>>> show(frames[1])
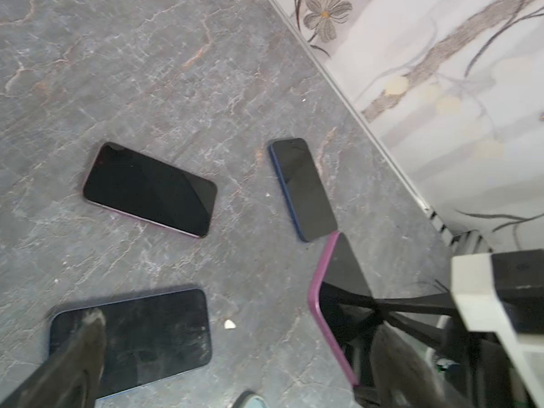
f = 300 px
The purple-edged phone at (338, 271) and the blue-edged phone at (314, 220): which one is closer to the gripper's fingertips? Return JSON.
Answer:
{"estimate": "purple-edged phone"}
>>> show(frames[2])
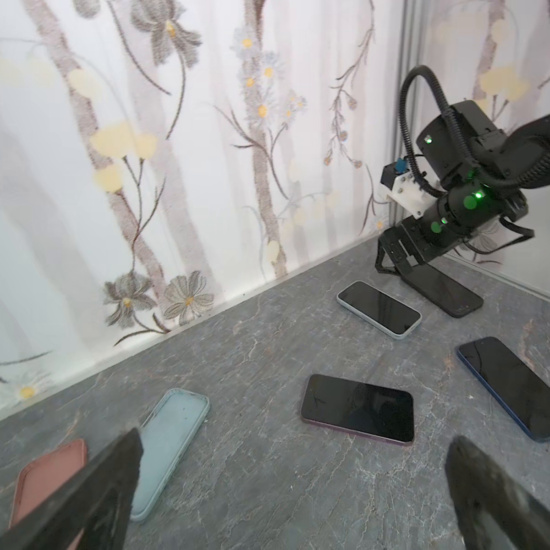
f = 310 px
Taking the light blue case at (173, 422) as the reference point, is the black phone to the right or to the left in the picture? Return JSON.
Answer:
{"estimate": "right"}
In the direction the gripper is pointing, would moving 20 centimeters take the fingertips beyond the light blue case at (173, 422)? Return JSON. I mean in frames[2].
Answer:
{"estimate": false}
